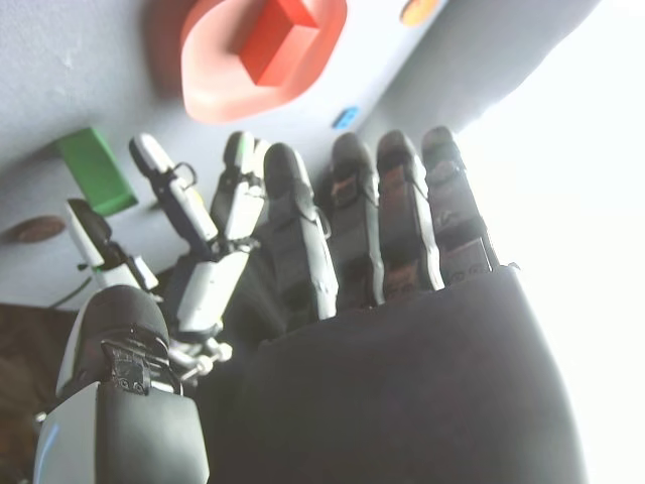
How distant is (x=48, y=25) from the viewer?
168mm

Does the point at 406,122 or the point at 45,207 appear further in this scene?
the point at 406,122

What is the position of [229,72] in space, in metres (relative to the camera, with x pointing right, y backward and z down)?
(-0.096, -0.275, -0.153)

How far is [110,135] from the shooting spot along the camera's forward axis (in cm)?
27.4

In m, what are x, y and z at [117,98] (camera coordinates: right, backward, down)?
(-0.167, -0.241, -0.117)

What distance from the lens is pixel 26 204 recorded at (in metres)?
0.293

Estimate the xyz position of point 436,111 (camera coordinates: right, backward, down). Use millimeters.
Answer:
(130, -470, -206)

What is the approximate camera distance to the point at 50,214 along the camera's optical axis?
1.078 feet

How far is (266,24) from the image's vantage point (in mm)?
237

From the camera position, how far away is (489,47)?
37.2cm

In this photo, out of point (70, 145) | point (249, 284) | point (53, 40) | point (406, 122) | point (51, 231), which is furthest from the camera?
point (249, 284)

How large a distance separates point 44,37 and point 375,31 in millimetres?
280

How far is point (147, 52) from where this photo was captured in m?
0.218

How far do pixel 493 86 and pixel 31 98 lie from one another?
17.10 inches

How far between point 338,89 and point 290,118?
2.70 inches

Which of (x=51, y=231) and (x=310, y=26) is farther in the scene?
(x=51, y=231)

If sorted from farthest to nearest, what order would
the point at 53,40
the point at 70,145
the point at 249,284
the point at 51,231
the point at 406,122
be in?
the point at 249,284 → the point at 406,122 → the point at 51,231 → the point at 70,145 → the point at 53,40

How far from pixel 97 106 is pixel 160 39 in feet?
0.234

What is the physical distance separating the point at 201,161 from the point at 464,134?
351 millimetres

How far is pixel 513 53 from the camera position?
360 millimetres

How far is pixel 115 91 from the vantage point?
23.4 cm

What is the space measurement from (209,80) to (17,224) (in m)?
0.239

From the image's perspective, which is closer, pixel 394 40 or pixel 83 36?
pixel 83 36
